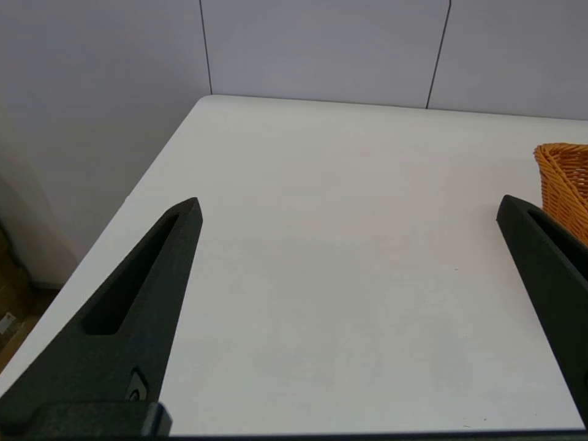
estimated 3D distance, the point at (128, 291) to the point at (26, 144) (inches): 30.5
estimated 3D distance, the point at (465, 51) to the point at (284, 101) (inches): 10.8
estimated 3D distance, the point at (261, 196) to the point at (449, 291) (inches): 8.3
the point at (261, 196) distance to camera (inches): 16.6
